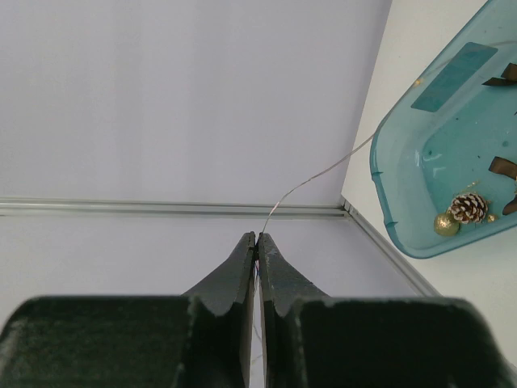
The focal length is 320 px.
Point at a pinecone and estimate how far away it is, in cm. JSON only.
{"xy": [469, 208], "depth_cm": 44.5}
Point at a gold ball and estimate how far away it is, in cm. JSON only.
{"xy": [446, 225], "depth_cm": 49.0}
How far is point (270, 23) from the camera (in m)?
0.656
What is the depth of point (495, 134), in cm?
44.0
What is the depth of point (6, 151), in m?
0.676
